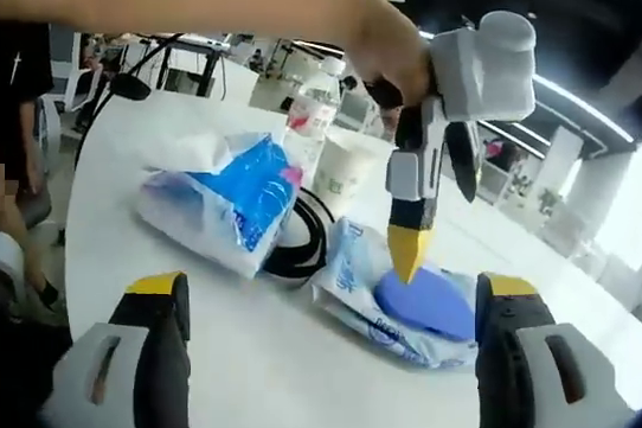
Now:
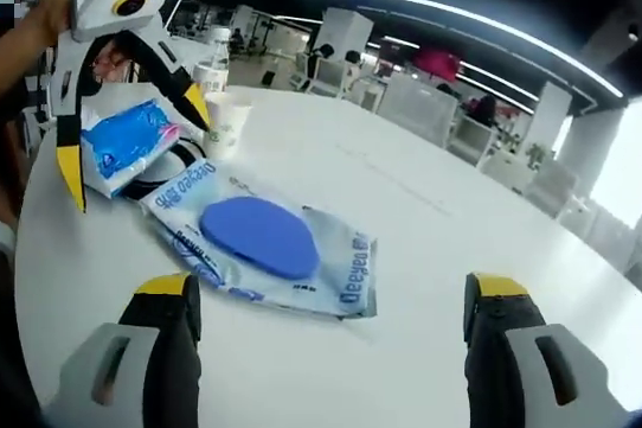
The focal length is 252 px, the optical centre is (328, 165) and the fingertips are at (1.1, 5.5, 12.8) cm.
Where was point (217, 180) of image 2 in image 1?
[369, 246]
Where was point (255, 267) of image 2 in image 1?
[440, 337]
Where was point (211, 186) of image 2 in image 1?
[366, 254]
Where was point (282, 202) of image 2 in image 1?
[429, 267]
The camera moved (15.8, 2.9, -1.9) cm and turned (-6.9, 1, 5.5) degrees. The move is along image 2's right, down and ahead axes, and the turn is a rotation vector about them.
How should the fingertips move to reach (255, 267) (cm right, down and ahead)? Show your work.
Match in image 1: (440, 337)
Lens distortion: too large to triangulate
Estimated depth ≈ 18.9 cm
Right of the camera ≈ -6.1 cm
Down from the camera ≈ 8.4 cm
Offset = (right, down, depth) - fingertips = (-6.1, 8.4, 18.9) - (1.1, 5.5, 12.8) = (-7.2, 2.9, 6.1) cm
Between the fingers? no
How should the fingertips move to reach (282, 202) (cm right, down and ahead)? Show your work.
Match in image 1: (429, 267)
Lens distortion: too large to triangulate
Estimated depth ≈ 26.9 cm
Right of the camera ≈ -5.1 cm
Down from the camera ≈ 4.0 cm
Offset = (right, down, depth) - fingertips = (-5.1, 4.0, 26.9) - (1.1, 5.5, 12.8) = (-6.2, -1.5, 14.1) cm
Between the fingers? no
